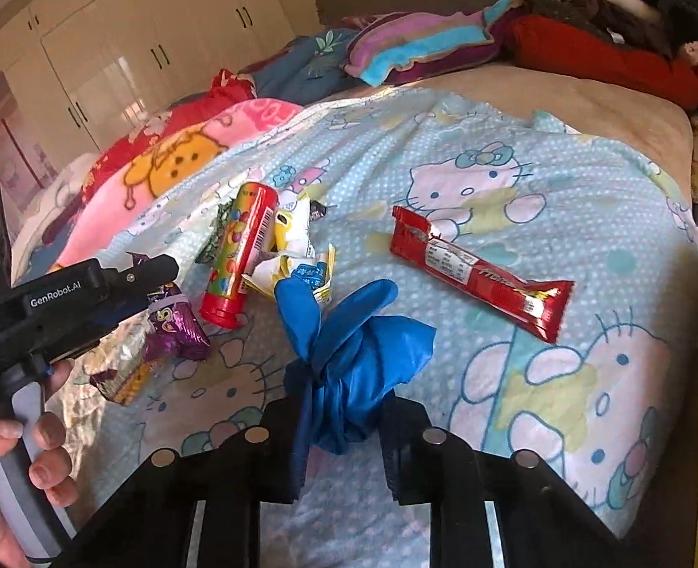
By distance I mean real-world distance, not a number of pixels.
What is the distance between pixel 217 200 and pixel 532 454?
0.384 m

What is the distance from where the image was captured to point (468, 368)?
11.9 cm

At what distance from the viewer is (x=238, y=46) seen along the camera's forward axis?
196.7cm

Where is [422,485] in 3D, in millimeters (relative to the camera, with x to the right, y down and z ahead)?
(19, 51, 65)

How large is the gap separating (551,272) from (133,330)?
0.319 m

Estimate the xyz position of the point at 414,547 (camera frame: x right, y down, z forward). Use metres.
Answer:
(0.024, 0.091, 0.077)

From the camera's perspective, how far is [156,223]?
0.401 m

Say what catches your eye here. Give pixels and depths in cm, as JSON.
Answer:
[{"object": "torn yellow-white wrapper", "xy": [292, 250], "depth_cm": 18.0}, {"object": "red candy tube", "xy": [239, 256], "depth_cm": 18.0}, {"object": "crumpled blue glove", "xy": [347, 362], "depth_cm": 10.4}, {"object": "long red bar wrapper", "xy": [478, 270], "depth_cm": 13.4}]

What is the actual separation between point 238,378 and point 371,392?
0.094 metres

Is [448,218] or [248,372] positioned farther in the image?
[448,218]

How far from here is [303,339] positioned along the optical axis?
12.0cm

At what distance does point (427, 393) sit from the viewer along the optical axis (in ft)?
0.390

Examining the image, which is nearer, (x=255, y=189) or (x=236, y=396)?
(x=236, y=396)

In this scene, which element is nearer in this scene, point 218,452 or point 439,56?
point 218,452

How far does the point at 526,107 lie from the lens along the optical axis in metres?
0.320

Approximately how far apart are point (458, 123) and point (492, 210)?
150mm

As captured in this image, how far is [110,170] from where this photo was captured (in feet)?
1.781

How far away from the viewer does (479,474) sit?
5.9 cm
